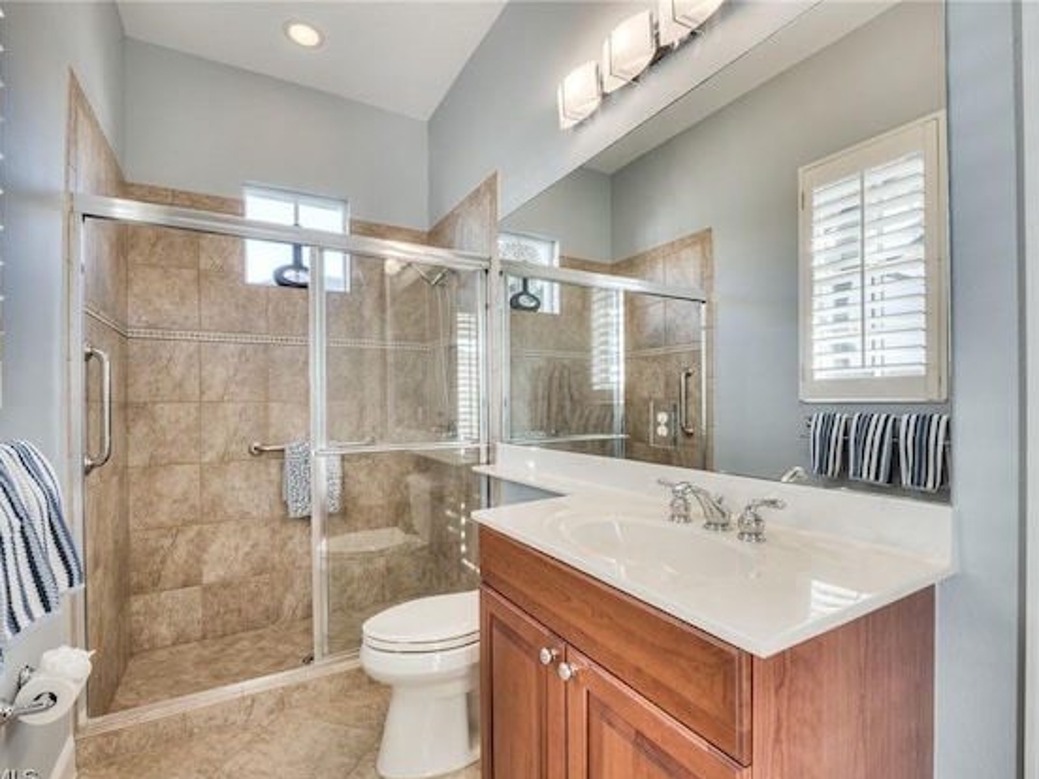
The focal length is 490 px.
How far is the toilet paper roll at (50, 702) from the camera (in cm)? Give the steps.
Edges: (15, 699), (78, 699)
Actual span ≈ 13.2 cm
Span in the image = 78 − 15 = 63 px
Depth = focal length × actual span ÷ span in the image = 490 × 13.2 ÷ 63 = 102.7 cm
